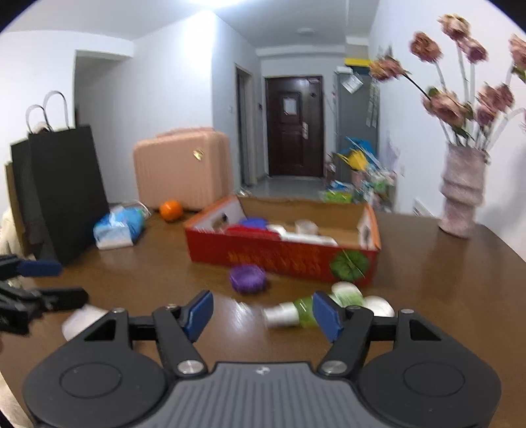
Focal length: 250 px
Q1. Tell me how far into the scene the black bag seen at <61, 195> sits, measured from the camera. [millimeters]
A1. 426 mm

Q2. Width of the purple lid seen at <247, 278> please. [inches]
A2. 2.1 in

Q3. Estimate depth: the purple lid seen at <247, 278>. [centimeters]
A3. 35.8 cm

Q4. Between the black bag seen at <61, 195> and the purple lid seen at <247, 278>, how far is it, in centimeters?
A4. 49.0 cm

